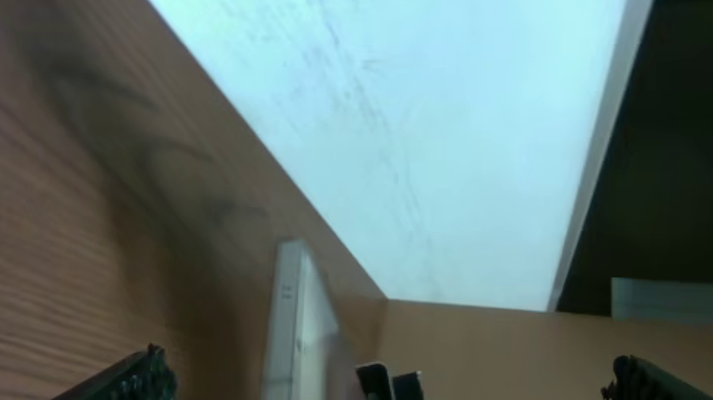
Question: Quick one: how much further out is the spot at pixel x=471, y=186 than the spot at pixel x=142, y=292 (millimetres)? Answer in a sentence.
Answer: I'd say 184mm.

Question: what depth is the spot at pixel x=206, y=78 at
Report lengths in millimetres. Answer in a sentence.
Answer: I'd estimate 467mm.

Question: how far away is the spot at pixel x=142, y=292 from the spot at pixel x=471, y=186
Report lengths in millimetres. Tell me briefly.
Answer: Looks like 379mm.

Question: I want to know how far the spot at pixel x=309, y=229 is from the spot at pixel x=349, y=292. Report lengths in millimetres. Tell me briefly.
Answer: approx 231mm

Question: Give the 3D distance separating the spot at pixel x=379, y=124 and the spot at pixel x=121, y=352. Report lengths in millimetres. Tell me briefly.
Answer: 308mm

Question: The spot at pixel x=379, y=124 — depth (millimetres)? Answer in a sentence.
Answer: I'd estimate 499mm.

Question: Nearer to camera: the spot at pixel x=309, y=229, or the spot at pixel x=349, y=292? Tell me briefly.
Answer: The spot at pixel x=309, y=229, it seems.

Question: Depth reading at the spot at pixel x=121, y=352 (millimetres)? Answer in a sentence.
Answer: It's about 383mm away.

